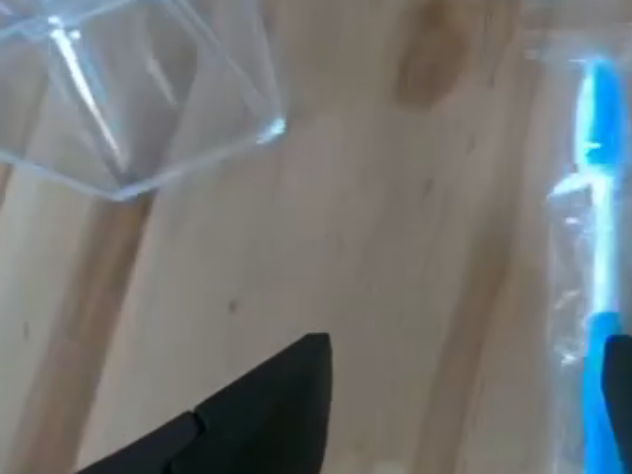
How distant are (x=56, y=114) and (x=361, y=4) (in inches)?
3.64

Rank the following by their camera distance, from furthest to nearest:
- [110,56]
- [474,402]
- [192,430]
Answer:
[110,56] > [474,402] > [192,430]

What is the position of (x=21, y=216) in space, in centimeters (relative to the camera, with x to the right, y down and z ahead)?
(-8.1, -0.5, 18.3)

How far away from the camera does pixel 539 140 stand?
15.4 centimetres

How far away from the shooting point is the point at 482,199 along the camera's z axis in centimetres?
15.5

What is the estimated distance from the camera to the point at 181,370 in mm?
163

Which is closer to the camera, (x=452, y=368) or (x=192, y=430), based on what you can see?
(x=192, y=430)

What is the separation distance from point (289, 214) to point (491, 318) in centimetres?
6.0

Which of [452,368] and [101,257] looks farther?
[101,257]

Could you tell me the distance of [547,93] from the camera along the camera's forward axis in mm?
156

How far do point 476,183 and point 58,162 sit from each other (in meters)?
0.117

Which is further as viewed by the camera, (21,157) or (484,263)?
(21,157)

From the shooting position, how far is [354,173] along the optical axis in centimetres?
16.4

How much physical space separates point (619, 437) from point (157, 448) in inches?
2.72

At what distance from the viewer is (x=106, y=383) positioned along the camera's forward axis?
0.167m

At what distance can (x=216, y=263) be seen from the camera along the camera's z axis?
16.7cm

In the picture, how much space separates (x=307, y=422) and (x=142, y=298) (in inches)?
3.60

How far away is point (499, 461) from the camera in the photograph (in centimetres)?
14.1

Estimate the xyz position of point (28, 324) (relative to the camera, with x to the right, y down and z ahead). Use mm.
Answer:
(-77, 24, 175)

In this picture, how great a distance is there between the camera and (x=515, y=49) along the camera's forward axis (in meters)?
0.160

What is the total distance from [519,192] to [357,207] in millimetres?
43

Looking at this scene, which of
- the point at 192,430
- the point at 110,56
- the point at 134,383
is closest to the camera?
the point at 192,430

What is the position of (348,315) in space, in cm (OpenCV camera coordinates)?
(0.9, 2.0, 15.7)
